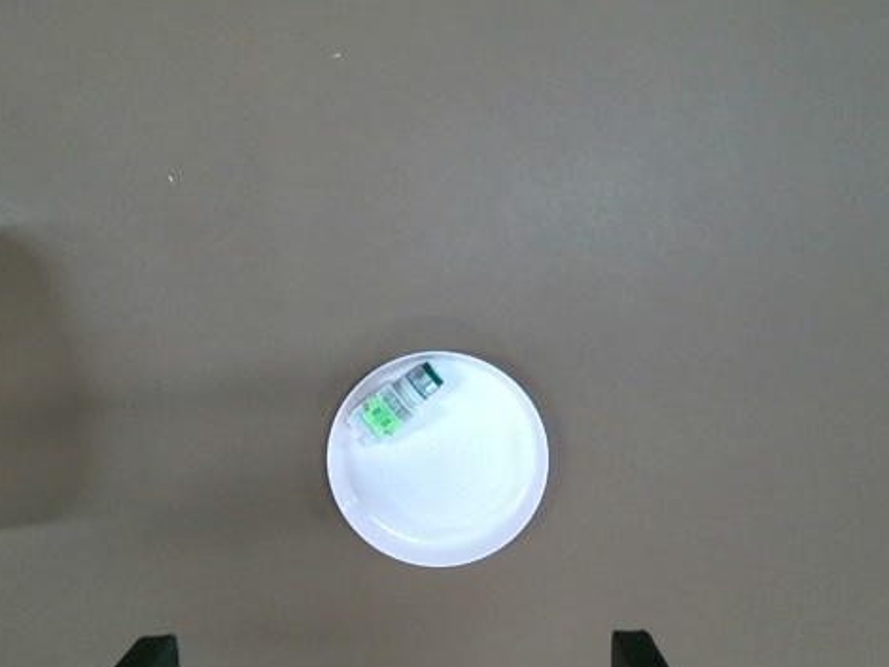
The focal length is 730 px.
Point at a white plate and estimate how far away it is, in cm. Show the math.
Pixel: (460, 513)
Edges: (360, 382), (515, 537)
Span in the image = √((515 − 360)² + (537 − 382)²) = 219 px
Physical span ≈ 18.6 cm
Depth = focal length × physical span ÷ span in the image = 730 × 18.6 ÷ 219 = 62.0 cm
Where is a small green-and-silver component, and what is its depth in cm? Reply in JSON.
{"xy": [398, 403], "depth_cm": 59.4}
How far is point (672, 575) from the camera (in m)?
0.641
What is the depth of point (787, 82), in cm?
57.9
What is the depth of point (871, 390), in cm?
61.5
